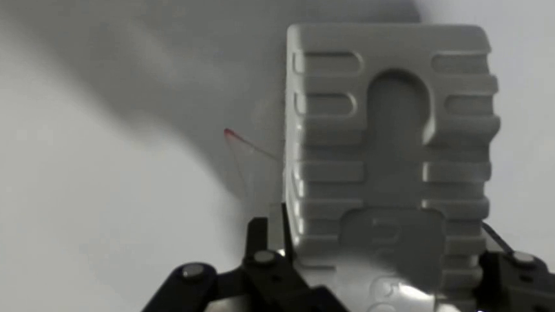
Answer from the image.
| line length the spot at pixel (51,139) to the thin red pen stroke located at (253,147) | 7.2 cm |
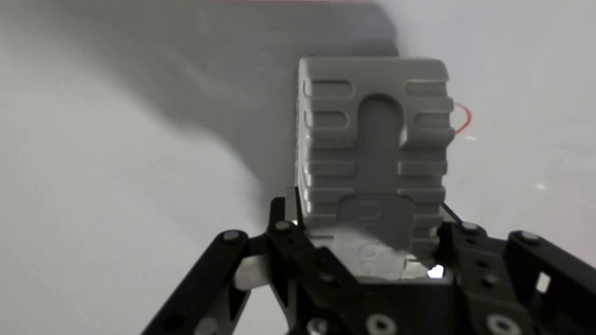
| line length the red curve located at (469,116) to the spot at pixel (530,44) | 4.0 cm |
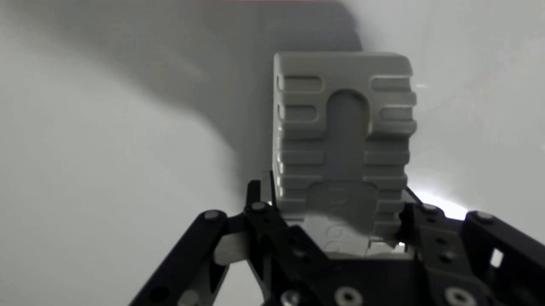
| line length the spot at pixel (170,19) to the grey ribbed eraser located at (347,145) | 12.8 cm |
